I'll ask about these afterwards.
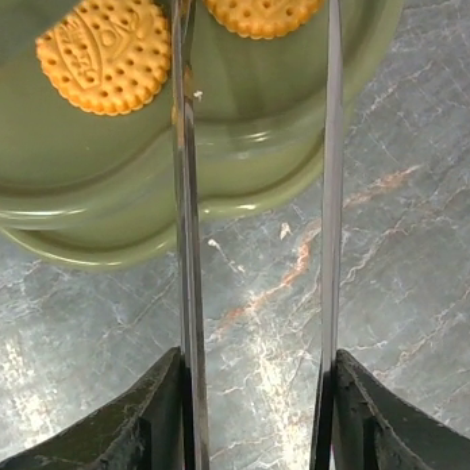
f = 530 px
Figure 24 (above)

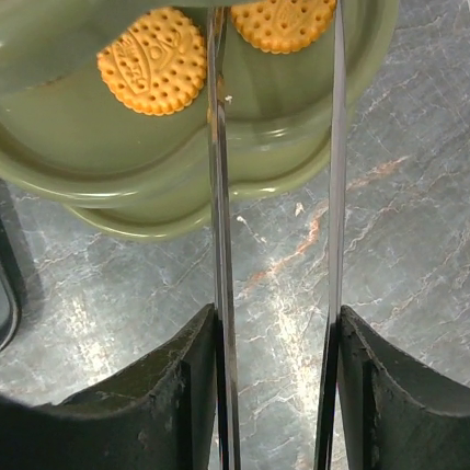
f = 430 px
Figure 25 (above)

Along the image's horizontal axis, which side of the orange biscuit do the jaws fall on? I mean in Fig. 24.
right
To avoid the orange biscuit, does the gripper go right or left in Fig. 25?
right
